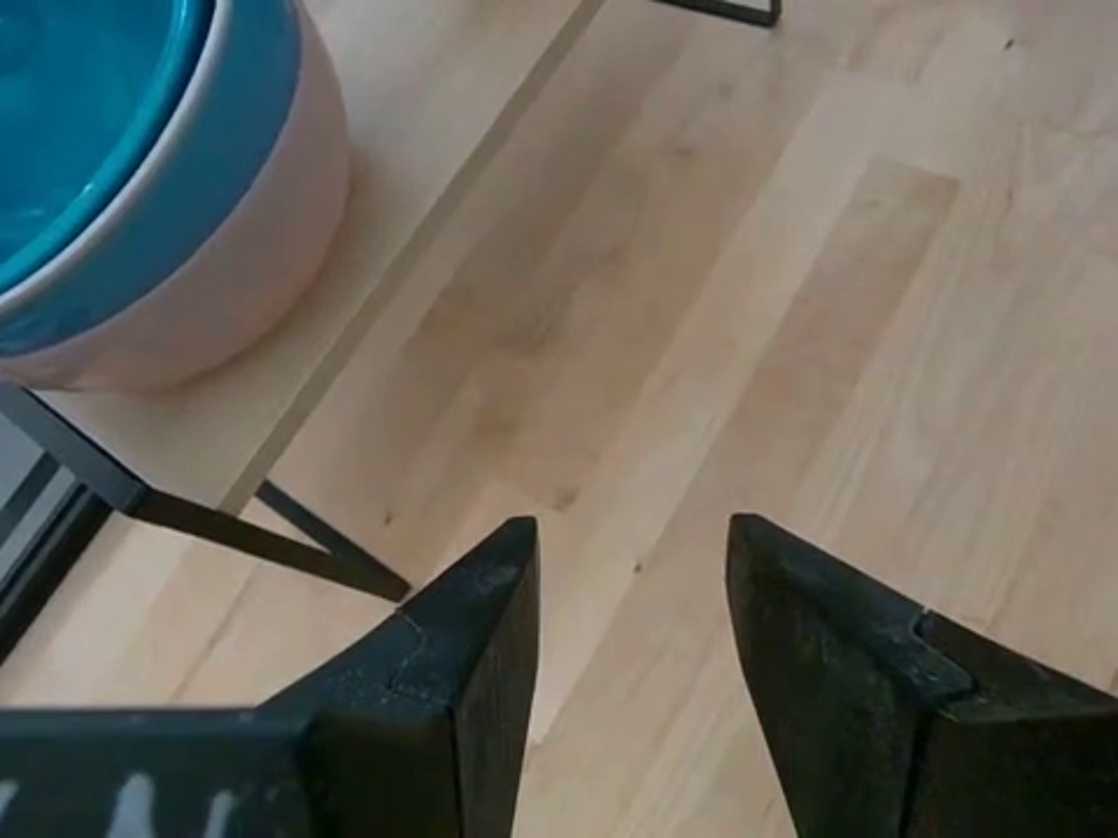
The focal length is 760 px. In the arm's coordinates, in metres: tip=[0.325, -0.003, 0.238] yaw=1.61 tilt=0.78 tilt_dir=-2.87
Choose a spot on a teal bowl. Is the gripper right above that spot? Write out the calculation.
Teal bowl: at (1, 101)
Spot straight below the gripper: (728, 686)
Error right in the picture ≈ -0.210 m
Error up in the picture ≈ 0.170 m
Picture right, in the arm's axes = (cos(yaw), sin(yaw)) = (cos(1.61), sin(1.61)) = (-0.039, 0.999)
Picture up, in the arm's axes = (-sin(yaw), cos(yaw)) = (-0.999, -0.039)
Move = error right × picture right + error up × picture up = -0.210 × (-0.039, 0.999) + 0.170 × (-0.999, -0.039) = (-0.162, -0.216) m
Target = tip + move = (0.325, -0.003) + (-0.162, -0.216) = (0.163, -0.219) m
Distance to move = √((-0.162)² + (-0.216)²) = 0.270 m
Lined up (within 0.02 m)? 0.270 ≥ 0.02, so no
